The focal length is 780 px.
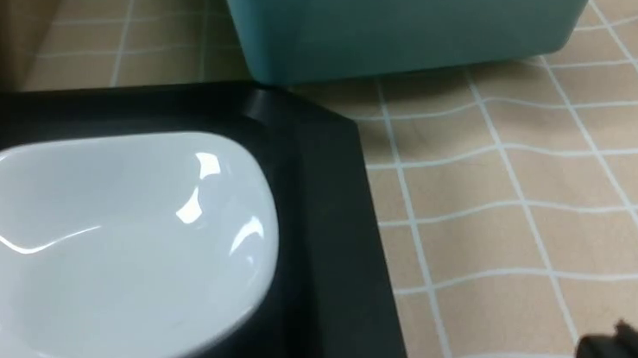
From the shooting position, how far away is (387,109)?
414 millimetres

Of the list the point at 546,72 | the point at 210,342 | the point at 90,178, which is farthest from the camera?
the point at 546,72

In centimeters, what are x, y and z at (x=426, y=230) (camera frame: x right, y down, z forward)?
(4.7, 2.3, 34.2)

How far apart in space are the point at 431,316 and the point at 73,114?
0.702 feet

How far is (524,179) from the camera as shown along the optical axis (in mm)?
365

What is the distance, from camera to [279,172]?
364mm

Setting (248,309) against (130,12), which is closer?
(248,309)

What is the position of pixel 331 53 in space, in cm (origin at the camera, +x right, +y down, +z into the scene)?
(0.7, -6.3, 39.1)

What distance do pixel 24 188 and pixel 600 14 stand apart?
0.357 metres

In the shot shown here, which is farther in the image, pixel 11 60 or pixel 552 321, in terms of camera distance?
pixel 11 60

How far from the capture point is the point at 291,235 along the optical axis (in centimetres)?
31.8

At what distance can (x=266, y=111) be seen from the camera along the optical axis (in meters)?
0.399

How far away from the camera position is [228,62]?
0.454 metres

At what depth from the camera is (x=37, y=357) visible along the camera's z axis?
0.278m

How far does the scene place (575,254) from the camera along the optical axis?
0.326 meters

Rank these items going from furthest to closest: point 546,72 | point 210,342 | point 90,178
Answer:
point 546,72 > point 90,178 > point 210,342

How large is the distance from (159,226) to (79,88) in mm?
144

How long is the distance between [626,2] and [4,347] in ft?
1.372

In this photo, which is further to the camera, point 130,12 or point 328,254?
point 130,12

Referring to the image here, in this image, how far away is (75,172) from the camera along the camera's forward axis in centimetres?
33.2

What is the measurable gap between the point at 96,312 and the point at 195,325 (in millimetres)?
50

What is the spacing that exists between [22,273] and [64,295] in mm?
21

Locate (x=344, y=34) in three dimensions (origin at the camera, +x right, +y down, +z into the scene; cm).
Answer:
(1.3, -7.1, 38.2)
